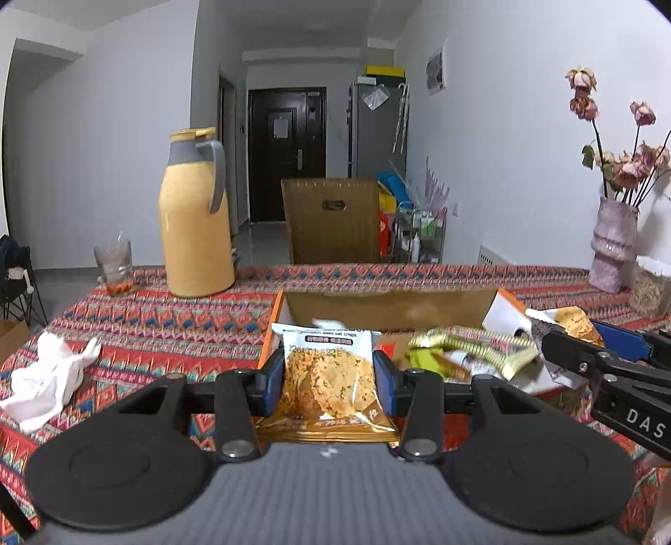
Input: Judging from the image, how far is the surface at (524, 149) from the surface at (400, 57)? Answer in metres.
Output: ~2.46 m
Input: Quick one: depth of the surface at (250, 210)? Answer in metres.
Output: ~4.72 m
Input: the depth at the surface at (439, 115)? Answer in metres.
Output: ~1.98 m
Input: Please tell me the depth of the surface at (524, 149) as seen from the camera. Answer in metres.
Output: ~1.09 m
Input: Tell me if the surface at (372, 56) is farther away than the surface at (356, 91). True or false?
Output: true
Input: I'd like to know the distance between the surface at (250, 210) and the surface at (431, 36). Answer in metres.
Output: ~3.63 m
